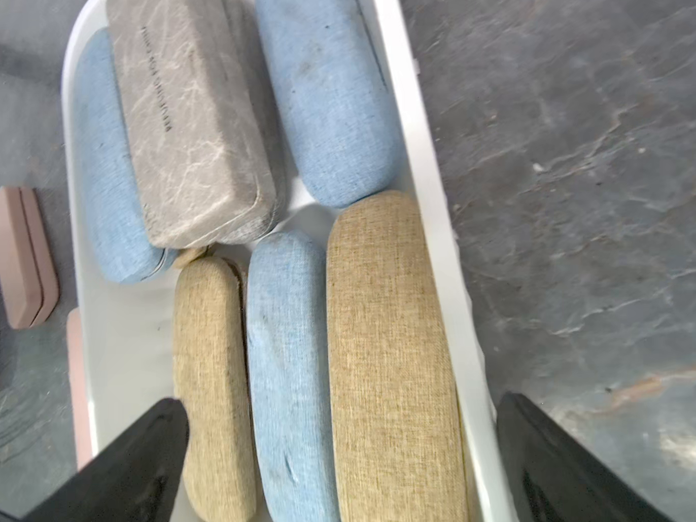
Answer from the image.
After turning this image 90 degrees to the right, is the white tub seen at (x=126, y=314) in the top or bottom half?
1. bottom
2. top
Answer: 2.
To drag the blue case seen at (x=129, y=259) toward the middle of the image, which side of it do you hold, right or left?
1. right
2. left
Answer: 1.
